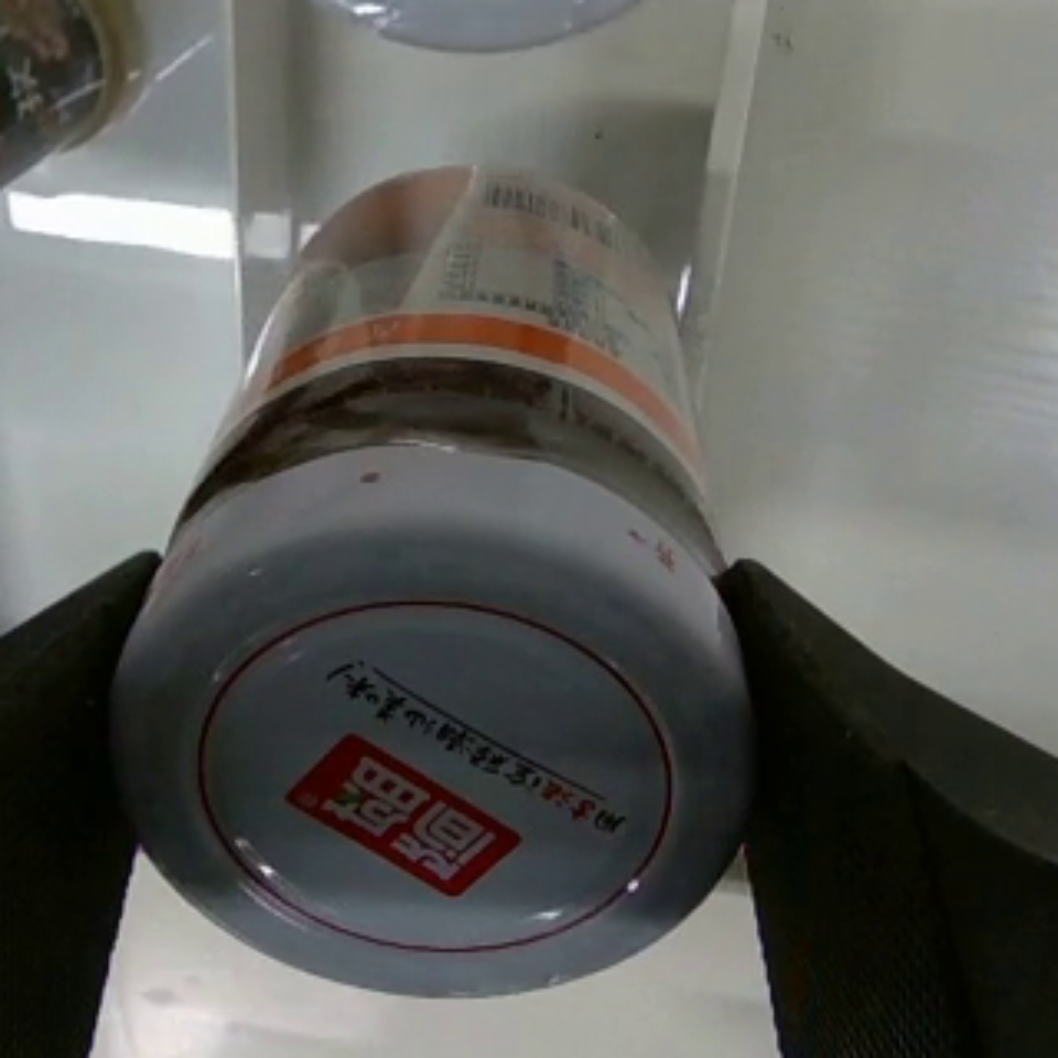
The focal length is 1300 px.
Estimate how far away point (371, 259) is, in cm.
15.2
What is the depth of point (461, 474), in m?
0.111
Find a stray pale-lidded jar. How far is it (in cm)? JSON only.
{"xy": [434, 725], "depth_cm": 11.4}
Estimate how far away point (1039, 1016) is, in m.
0.061
